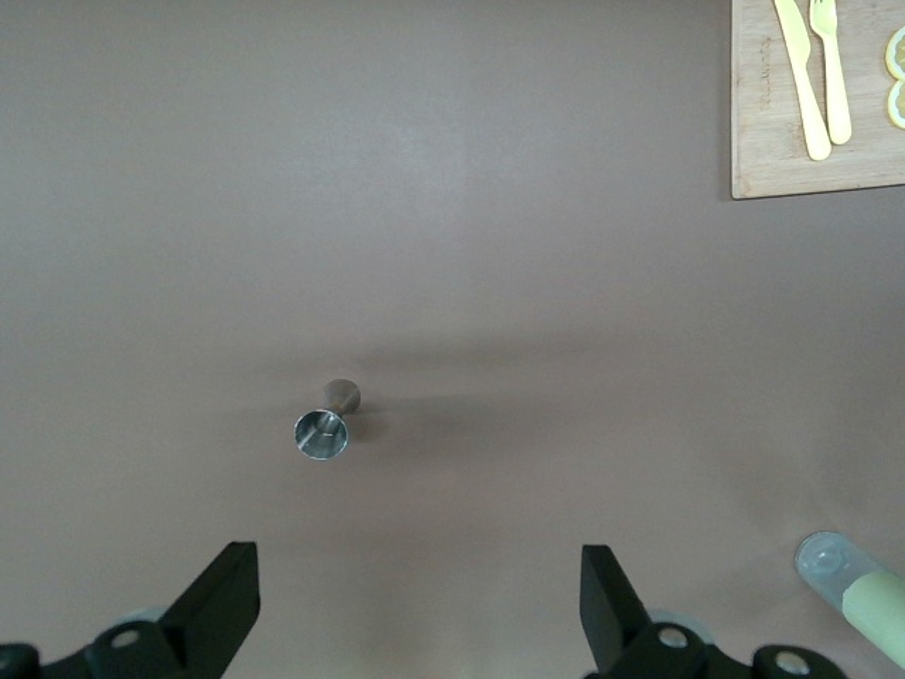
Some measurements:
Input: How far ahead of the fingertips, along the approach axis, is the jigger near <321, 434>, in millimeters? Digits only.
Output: 340
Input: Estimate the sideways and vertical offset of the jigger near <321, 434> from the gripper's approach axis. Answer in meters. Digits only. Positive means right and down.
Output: (-0.12, 0.05)
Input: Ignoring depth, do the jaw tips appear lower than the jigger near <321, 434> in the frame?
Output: yes
